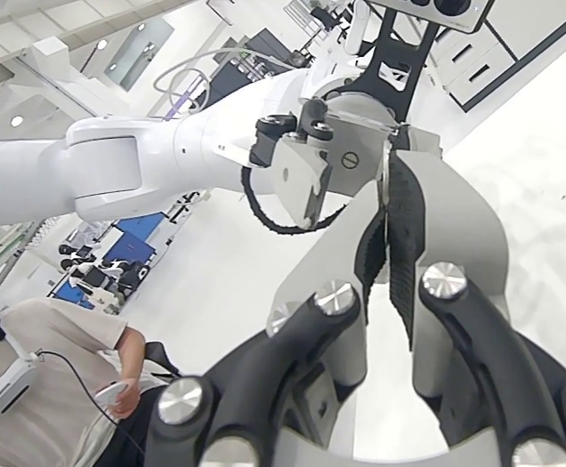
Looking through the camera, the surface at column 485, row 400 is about 2.7 inches away.
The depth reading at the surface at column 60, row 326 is 54.8 inches.
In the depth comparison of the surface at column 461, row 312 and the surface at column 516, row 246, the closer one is the surface at column 461, row 312.
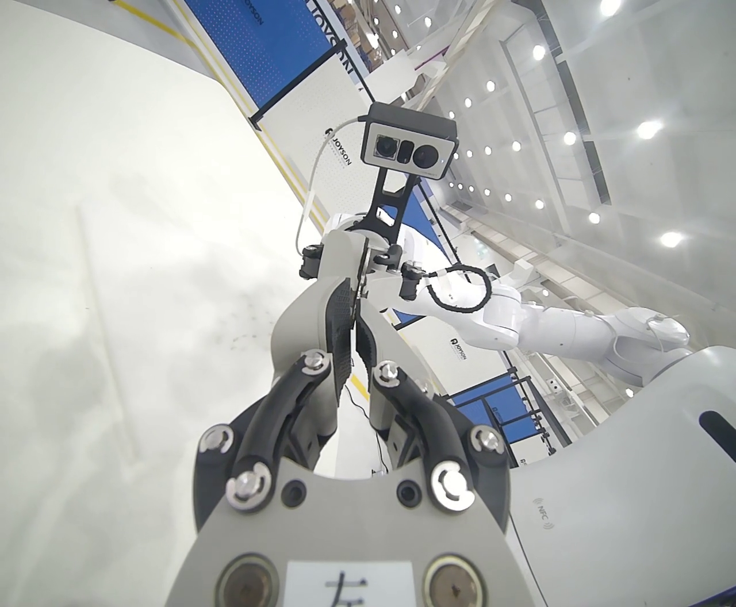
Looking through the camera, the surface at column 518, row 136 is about 199.1 inches away.
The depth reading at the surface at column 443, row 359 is 152.4 inches.
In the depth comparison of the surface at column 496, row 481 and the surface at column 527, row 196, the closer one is the surface at column 496, row 481.
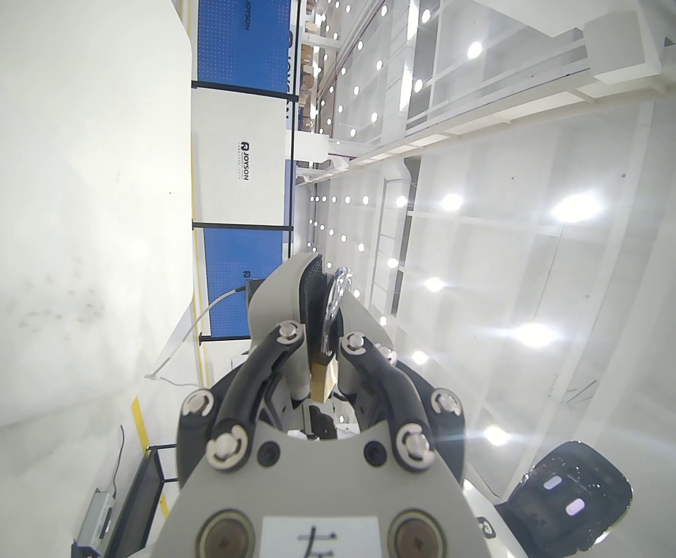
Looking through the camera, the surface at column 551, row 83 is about 106.4 inches away.
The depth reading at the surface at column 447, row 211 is 177.2 inches.
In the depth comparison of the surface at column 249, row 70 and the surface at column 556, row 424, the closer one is the surface at column 249, row 70.
